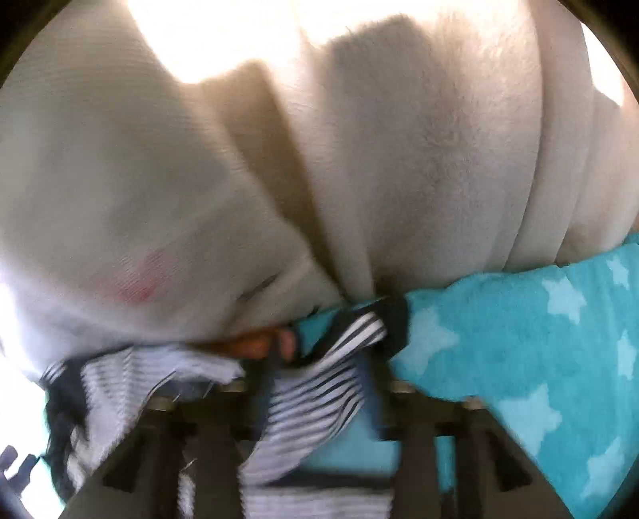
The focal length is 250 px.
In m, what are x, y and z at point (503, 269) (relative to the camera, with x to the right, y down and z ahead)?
(0.165, -0.004, 0.170)

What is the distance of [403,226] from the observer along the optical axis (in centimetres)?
14.8

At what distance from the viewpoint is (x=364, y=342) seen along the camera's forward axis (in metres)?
0.11

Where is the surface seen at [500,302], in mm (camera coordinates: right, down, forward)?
(148, 23, 157)

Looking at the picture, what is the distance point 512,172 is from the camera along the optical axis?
0.344 ft

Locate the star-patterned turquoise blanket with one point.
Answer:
[539, 359]

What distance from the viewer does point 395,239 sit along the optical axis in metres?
0.16

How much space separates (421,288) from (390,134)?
134 millimetres

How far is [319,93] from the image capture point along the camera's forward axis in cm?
8.3

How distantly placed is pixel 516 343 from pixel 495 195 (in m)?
0.11

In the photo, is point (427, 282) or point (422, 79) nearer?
point (422, 79)

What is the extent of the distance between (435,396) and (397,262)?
0.10 metres

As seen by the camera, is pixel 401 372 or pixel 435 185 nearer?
pixel 435 185

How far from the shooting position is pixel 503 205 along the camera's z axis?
0.12 m

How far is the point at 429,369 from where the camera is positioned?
0.14 meters

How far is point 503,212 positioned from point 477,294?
71mm

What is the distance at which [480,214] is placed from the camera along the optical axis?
0.13 meters

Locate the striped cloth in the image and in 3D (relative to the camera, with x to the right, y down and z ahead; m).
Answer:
(312, 399), at (-0.002, 0.063, 0.112)

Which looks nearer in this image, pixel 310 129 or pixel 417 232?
pixel 310 129
